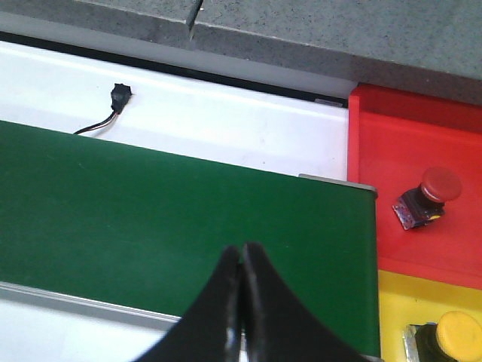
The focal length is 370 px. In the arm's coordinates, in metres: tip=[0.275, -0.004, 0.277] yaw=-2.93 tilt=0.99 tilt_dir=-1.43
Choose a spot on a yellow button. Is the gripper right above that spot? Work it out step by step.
Yellow button: pixel (452, 331)
Going straight down, the gripper lands: below the picture
Gap right in the picture ≈ 0.177 m
Gap up in the picture ≈ 0.026 m
Picture right, in the arm's axes = (cos(yaw), sin(yaw)) = (cos(-2.93), sin(-2.93)) = (-0.978, -0.210)
Picture up, in the arm's axes = (-sin(yaw), cos(yaw)) = (0.210, -0.978)
Move = gap right × picture right + gap up × picture up = 0.177 × (-0.978, -0.210) + 0.026 × (0.210, -0.978) = (-0.168, -0.063) m
Target = tip + move = (0.275, -0.004) + (-0.168, -0.063) = (0.107, -0.067) m
Distance to move = √((-0.168)² + (-0.063)²) = 0.179 m
Lined up (within 0.02 m)? 0.179 ≥ 0.02, so no
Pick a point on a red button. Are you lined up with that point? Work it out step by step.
Red button: pixel (428, 194)
Going straight down, the gripper lands: below the picture
Gap right in the picture ≈ 0.201 m
Gap up in the picture ≈ 0.153 m
Picture right, in the arm's axes = (cos(yaw), sin(yaw)) = (cos(-2.93), sin(-2.93)) = (-0.978, -0.210)
Picture up, in the arm's axes = (-sin(yaw), cos(yaw)) = (0.210, -0.978)
Move = gap right × picture right + gap up × picture up = 0.201 × (-0.978, -0.210) + 0.153 × (0.210, -0.978) = (-0.164, -0.192) m
Target = tip + move = (0.275, -0.004) + (-0.164, -0.192) = (0.111, -0.196) m
Distance to move = √((-0.164)² + (-0.192)²) = 0.253 m
Lined up (within 0.02 m)? 0.253 ≥ 0.02, so no
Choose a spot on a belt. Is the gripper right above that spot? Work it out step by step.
Belt: pixel (151, 212)
Going straight down, the gripper lands: below the picture
Gap right in the picture ≈ -0.066 m
Gap up in the picture ≈ 0.125 m
Picture right, in the arm's axes = (cos(yaw), sin(yaw)) = (cos(-2.93), sin(-2.93)) = (-0.978, -0.210)
Picture up, in the arm's axes = (-sin(yaw), cos(yaw)) = (0.210, -0.978)
Move = gap right × picture right + gap up × picture up = -0.066 × (-0.978, -0.210) + 0.125 × (0.210, -0.978) = (0.091, -0.108) m
Target = tip + move = (0.275, -0.004) + (0.091, -0.108) = (0.366, -0.112) m
Distance to move = √(0.091² + (-0.108)²) = 0.141 m
Lined up (within 0.02 m)? 0.141 ≥ 0.02, so no
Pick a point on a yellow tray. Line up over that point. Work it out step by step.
Yellow tray: pixel (407, 302)
Going straight down, the gripper lands: below the picture
Gap right in the picture ≈ 0.186 m
Gap up in the picture ≈ 0.071 m
Picture right, in the arm's axes = (cos(yaw), sin(yaw)) = (cos(-2.93), sin(-2.93)) = (-0.978, -0.210)
Picture up, in the arm's axes = (-sin(yaw), cos(yaw)) = (0.210, -0.978)
Move = gap right × picture right + gap up × picture up = 0.186 × (-0.978, -0.210) + 0.071 × (0.210, -0.978) = (-0.167, -0.108) m
Target = tip + move = (0.275, -0.004) + (-0.167, -0.108) = (0.108, -0.112) m
Distance to move = √((-0.167)² + (-0.108)²) = 0.199 m
Already lined up (within 0.02 m)? 0.199 ≥ 0.02, so no
